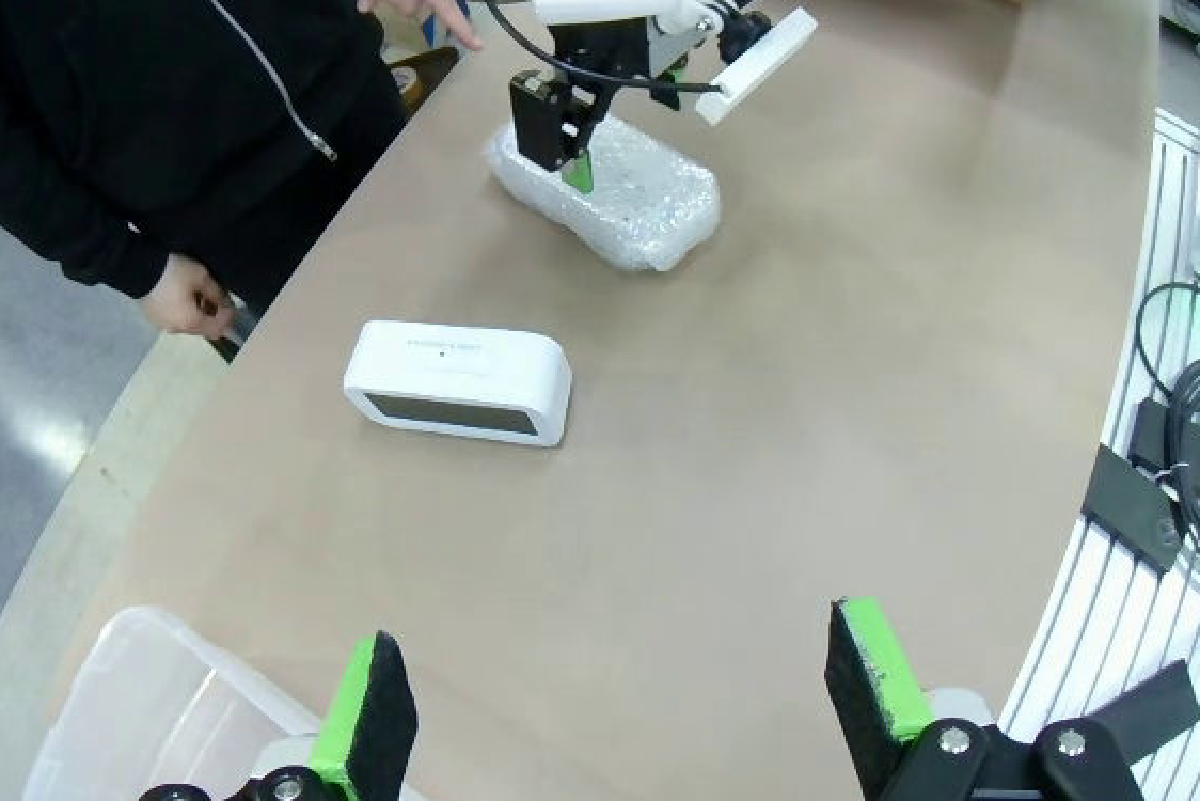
(1) What's the physical length of the plain white rectangular clock?
Solution: About 138 millimeters
(2) What's the range from the camera to the plain white rectangular clock?
Solution: About 450 millimeters
